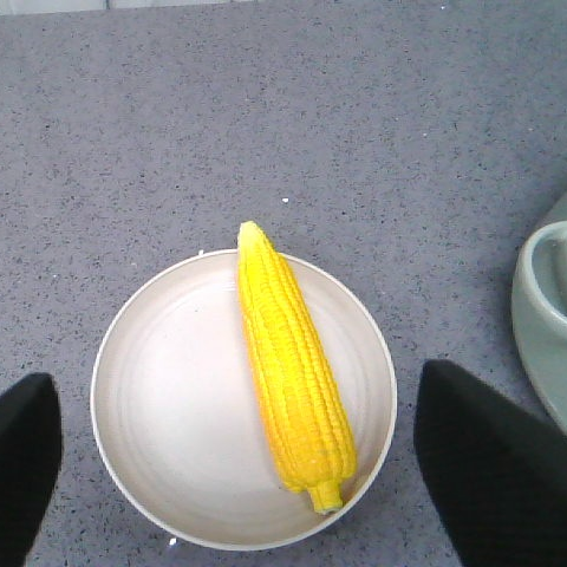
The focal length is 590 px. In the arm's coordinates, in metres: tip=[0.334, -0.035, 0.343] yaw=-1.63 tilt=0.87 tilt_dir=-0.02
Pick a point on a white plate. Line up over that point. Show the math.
White plate: at (177, 428)
Spot straight below the gripper: (247, 517)
Error right in the image: about -0.045 m
Error up in the image: about 0.053 m
Image right, in the arm's axes = (cos(yaw), sin(yaw)) = (cos(-1.63), sin(-1.63)) = (-0.059, -0.998)
Image up, in the arm's axes = (-sin(yaw), cos(yaw)) = (0.998, -0.059)
Move = error right * image right + error up * image up = -0.045 * (-0.059, -0.998) + 0.053 * (0.998, -0.059) = (0.056, 0.042) m
New position = tip + move = (0.334, -0.035) + (0.056, 0.042) = (0.390, 0.007) m
Distance to move = sqrt(0.056^2 + 0.042^2) = 0.070 m
Already lined up (within 0.02 m)? 0.070 >= 0.02, so no
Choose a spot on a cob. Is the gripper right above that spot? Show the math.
Cob: at (310, 436)
Spot straight below the gripper: (247, 517)
Error right in the image: about 0.037 m
Error up in the image: about 0.039 m
Image right, in the arm's axes = (cos(yaw), sin(yaw)) = (cos(-1.63), sin(-1.63)) = (-0.059, -0.998)
Image up, in the arm's axes = (-sin(yaw), cos(yaw)) = (0.998, -0.059)
Move = error right * image right + error up * image up = 0.037 * (-0.059, -0.998) + 0.039 * (0.998, -0.059) = (0.037, -0.039) m
New position = tip + move = (0.334, -0.035) + (0.037, -0.039) = (0.371, -0.074) m
Distance to move = sqrt(0.037^2 + (-0.039)^2) = 0.054 m
Lined up (within 0.02 m)? 0.054 >= 0.02, so no
